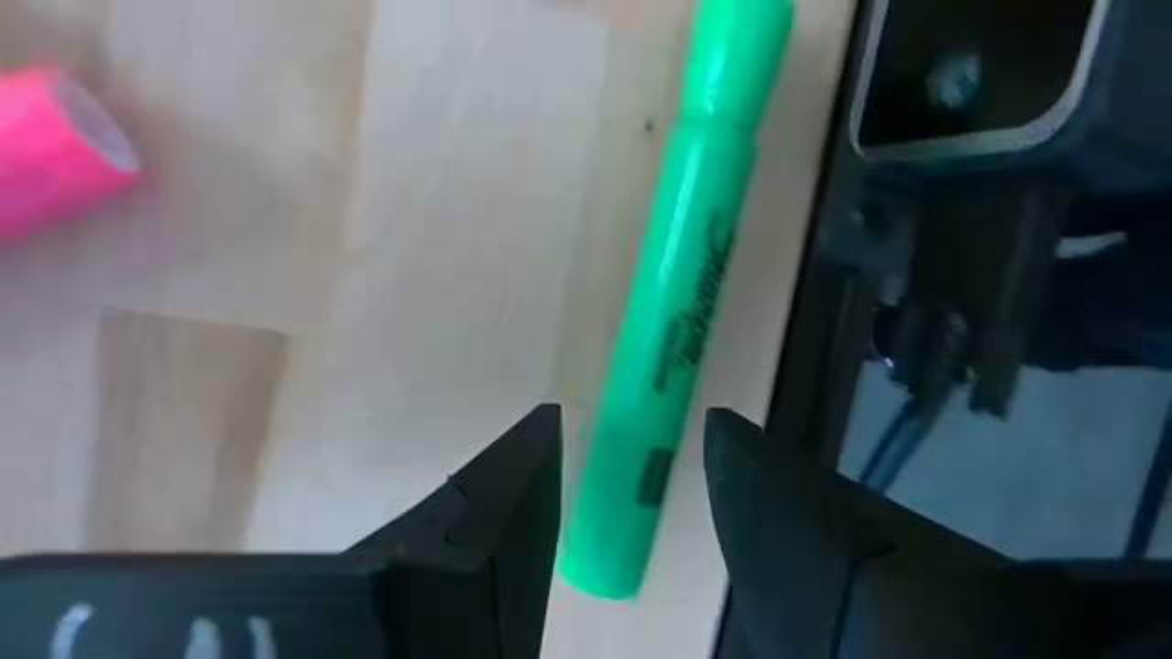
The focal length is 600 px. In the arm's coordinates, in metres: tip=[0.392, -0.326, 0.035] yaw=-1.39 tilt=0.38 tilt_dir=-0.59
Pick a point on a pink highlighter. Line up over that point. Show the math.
Pink highlighter: at (66, 149)
Going straight down, the gripper lands at: (639, 434)
Error right in the picture ≈ -0.089 m
Error up in the picture ≈ 0.049 m
Picture right, in the arm's axes = (cos(yaw), sin(yaw)) = (cos(-1.39), sin(-1.39)) = (0.180, -0.984)
Picture up, in the arm's axes = (-sin(yaw), cos(yaw)) = (0.984, 0.180)
Move = error right × picture right + error up × picture up = -0.089 × (0.180, -0.984) + 0.049 × (0.984, 0.180) = (0.032, 0.096) m
Goal = tip + move = (0.392, -0.326) + (0.032, 0.096) = (0.424, -0.230) m
Length of the move = √(0.032² + 0.096²) = 0.101 m
Lined up already (within 0.02 m)? 0.101 ≥ 0.02, so no
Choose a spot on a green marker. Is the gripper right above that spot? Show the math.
Green marker: at (738, 88)
Going straight down, the gripper lands at: (639, 434)
Error right in the picture ≈ 0.017 m
Error up in the picture ≈ 0.063 m
Picture right, in the arm's axes = (cos(yaw), sin(yaw)) = (cos(-1.39), sin(-1.39)) = (0.180, -0.984)
Picture up, in the arm's axes = (-sin(yaw), cos(yaw)) = (0.984, 0.180)
Move = error right × picture right + error up × picture up = 0.017 × (0.180, -0.984) + 0.063 × (0.984, 0.180) = (0.065, -0.005) m
Goal = tip + move = (0.392, -0.326) + (0.065, -0.005) = (0.457, -0.331) m
Length of the move = √(0.065² + (-0.005)²) = 0.065 m
Lined up (within 0.02 m)? 0.065 ≥ 0.02, so no
